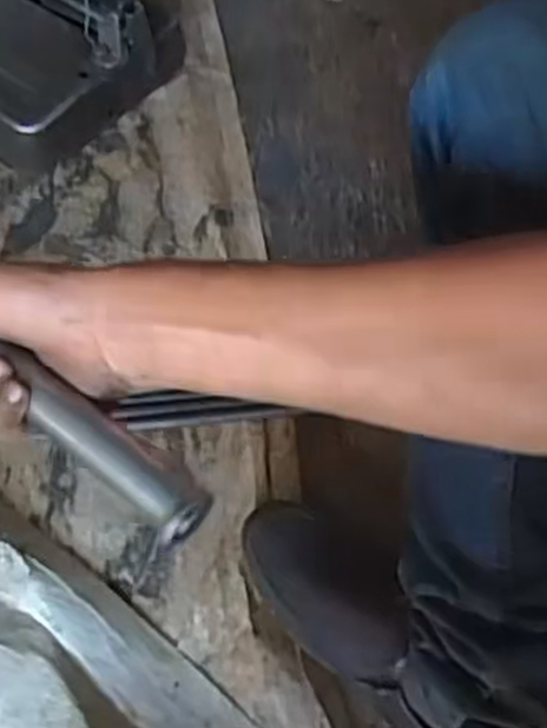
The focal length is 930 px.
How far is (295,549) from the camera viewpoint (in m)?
0.72

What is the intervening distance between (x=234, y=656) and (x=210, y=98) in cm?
62.0

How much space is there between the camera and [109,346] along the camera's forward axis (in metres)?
0.42

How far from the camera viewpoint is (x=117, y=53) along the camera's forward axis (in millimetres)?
987

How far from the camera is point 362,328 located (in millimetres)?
399

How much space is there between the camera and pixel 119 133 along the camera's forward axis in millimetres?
1026

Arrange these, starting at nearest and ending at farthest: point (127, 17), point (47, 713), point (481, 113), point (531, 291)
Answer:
point (531, 291) → point (481, 113) → point (47, 713) → point (127, 17)

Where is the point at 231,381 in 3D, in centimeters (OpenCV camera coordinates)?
(-2.0, 0.7, 42.2)

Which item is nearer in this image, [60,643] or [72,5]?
[60,643]

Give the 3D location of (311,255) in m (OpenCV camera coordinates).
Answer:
(0.036, -0.113, 0.948)

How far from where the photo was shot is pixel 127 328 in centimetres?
41.5

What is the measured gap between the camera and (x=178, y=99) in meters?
1.05

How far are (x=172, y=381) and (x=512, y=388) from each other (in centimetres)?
14.6

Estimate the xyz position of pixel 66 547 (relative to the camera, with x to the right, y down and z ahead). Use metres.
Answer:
(-0.170, 0.148, 0.757)

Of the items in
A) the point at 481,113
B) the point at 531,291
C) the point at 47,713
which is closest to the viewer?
the point at 531,291

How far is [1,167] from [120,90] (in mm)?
159

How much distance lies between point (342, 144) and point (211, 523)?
46.3 centimetres

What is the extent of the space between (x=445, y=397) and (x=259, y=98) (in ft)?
2.42

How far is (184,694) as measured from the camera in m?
0.70

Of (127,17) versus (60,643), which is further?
(127,17)

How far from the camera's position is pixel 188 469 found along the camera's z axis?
81.0cm

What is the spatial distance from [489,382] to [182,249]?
0.58 meters

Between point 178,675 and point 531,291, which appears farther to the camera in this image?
point 178,675
